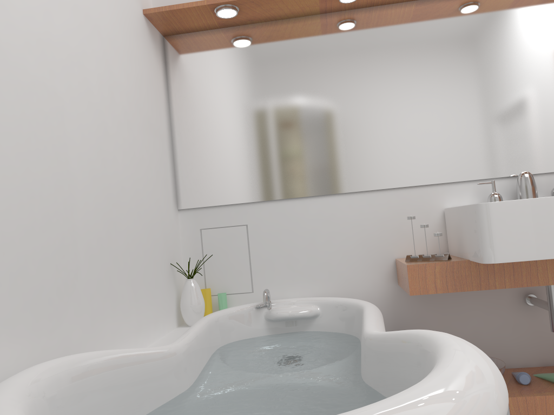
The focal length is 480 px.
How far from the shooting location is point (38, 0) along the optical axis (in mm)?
1355

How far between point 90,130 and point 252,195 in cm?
94

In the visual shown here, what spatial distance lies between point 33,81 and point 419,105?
1.66 meters

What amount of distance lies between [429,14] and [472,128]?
582mm

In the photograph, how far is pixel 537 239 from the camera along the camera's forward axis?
1680mm

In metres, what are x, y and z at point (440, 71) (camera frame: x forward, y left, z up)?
(2.27, -0.77, 0.64)

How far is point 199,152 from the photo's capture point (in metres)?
2.39

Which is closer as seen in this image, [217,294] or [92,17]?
[92,17]

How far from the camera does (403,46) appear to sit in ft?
7.52

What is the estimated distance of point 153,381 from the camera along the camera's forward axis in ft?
4.40

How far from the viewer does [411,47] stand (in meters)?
2.29

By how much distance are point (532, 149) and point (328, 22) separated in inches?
44.6

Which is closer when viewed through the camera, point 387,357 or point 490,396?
point 490,396

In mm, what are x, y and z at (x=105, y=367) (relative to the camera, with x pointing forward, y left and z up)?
(1198, 429, -399)

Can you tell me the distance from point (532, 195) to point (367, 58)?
0.98 m

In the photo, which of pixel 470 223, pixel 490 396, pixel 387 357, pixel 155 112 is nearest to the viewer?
pixel 490 396

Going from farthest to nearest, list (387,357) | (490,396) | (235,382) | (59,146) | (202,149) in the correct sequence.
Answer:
(202,149), (235,382), (59,146), (387,357), (490,396)

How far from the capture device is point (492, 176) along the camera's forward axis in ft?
7.29

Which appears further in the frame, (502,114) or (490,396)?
(502,114)

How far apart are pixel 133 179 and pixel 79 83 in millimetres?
462

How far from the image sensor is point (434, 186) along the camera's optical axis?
7.42 ft

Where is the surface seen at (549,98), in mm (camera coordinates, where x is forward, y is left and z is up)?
(2205, -1254, 501)

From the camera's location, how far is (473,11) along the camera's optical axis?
89.0 inches
